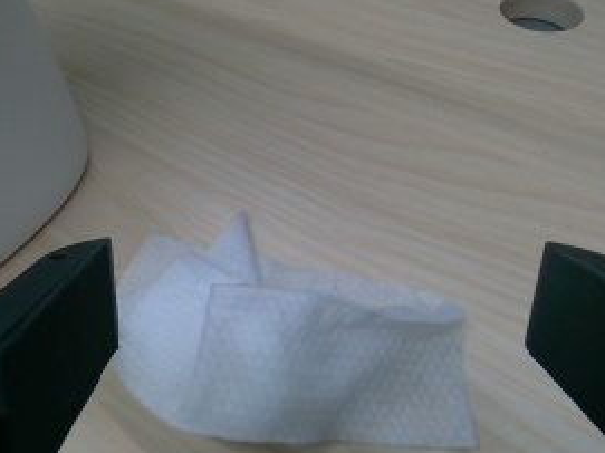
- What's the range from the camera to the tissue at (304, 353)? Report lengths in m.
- 0.156 m
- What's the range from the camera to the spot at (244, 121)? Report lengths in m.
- 0.258 m
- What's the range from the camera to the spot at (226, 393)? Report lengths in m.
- 0.147 m
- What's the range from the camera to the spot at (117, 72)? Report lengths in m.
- 0.291 m
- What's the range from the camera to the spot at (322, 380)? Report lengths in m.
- 0.158 m
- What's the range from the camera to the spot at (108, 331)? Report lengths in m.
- 0.081 m
